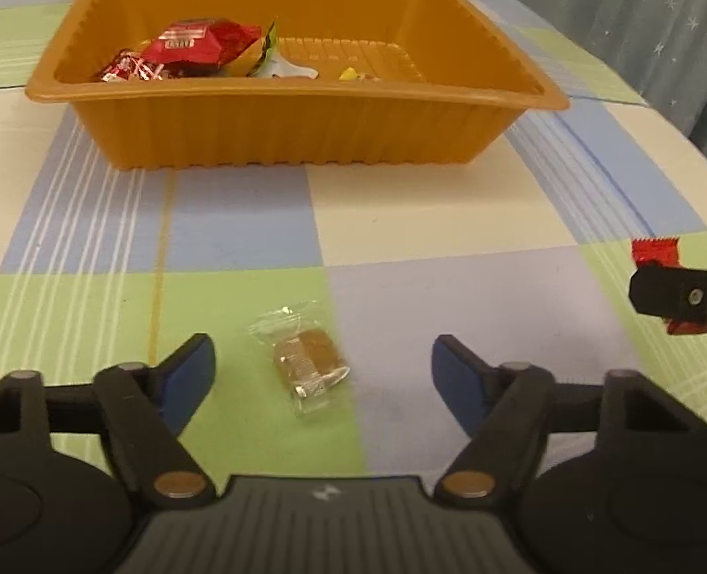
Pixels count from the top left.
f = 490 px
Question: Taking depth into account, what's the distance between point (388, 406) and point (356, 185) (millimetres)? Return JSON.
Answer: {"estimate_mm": 128}

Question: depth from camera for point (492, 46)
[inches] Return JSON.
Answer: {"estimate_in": 11.2}

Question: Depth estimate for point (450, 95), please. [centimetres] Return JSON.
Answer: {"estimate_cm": 21.7}

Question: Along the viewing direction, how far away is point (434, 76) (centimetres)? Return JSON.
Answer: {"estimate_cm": 34.1}

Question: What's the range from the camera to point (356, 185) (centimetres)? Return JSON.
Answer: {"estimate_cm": 26.1}

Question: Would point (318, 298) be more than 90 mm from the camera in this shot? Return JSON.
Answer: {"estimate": true}

